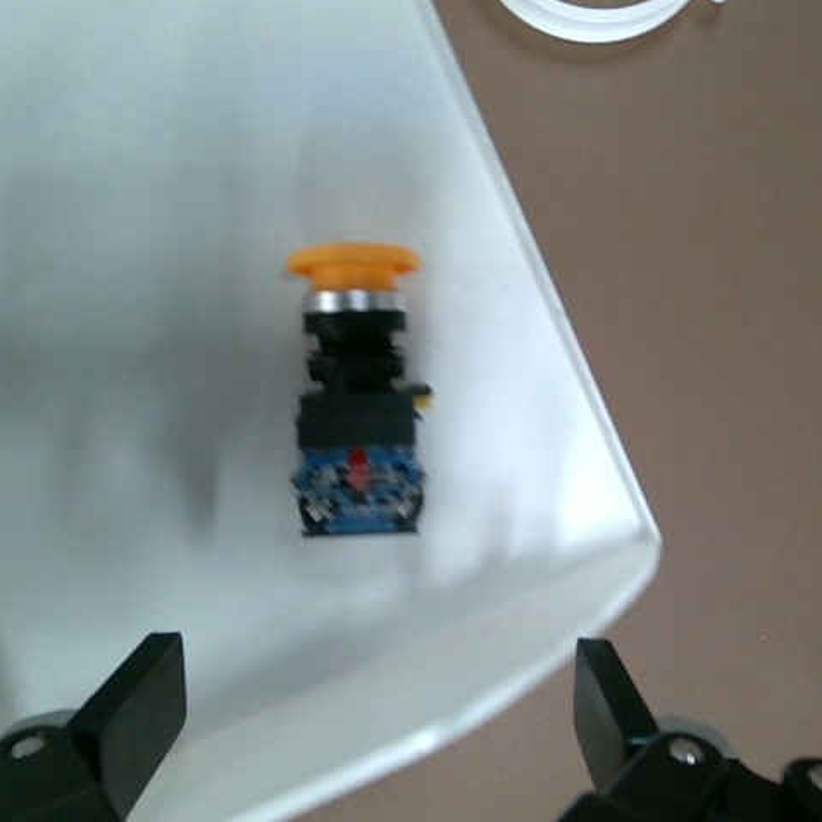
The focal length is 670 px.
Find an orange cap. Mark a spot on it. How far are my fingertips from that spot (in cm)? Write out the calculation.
Where the fingertips would meet: pixel (385, 653), depth: about 16.4 cm
Orange cap: pixel (343, 266), depth: about 18.5 cm
Ahead = object depth - fingertip depth = 18.5 - 16.4 = 2.1 cm
Right of the fingertips: about -1.3 cm
Down from the fingertips: about -10.0 cm
Straight-line distance = sqrt(ahead^2 + right^2 + down^2) = sqrt(2.1^2 + (-1.3)^2 + (-10.0)^2) = 10.3 cm
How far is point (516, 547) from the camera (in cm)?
21.4
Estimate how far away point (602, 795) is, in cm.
8.9
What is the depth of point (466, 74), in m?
0.415
